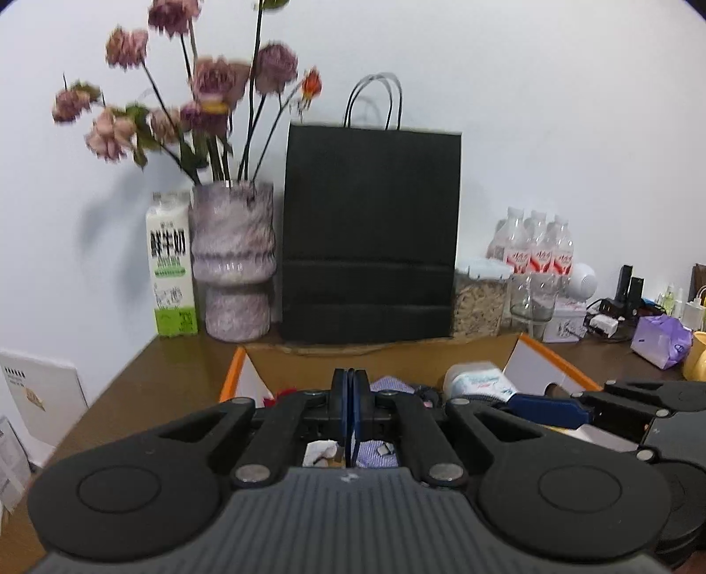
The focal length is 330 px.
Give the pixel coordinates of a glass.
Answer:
(532, 300)

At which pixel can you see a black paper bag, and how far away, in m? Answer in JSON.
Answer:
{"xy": [371, 234], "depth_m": 0.461}

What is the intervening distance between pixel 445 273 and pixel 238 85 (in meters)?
0.383

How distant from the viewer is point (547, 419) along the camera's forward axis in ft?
0.511

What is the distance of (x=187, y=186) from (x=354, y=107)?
327 millimetres

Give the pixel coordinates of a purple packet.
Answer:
(660, 340)

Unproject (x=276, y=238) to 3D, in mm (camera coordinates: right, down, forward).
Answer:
(-120, -92, 517)

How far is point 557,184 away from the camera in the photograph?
562mm

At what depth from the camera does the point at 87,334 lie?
1.892 ft

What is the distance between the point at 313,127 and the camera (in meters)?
0.418

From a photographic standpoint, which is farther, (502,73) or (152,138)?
(502,73)

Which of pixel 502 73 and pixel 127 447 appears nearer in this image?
pixel 127 447

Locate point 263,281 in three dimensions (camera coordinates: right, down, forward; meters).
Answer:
(-0.128, -0.020, 0.471)

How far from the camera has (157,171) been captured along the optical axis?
1.654 ft

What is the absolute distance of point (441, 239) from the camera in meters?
0.460

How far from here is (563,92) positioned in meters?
0.499

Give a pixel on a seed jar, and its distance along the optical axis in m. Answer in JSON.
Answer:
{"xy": [479, 300], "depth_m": 0.503}

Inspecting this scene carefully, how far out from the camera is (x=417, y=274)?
0.477 meters

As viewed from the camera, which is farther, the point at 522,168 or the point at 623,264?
the point at 623,264

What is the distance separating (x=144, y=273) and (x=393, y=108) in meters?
0.558

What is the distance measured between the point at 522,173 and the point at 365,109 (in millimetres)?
325

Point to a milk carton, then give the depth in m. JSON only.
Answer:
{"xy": [172, 270], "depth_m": 0.461}
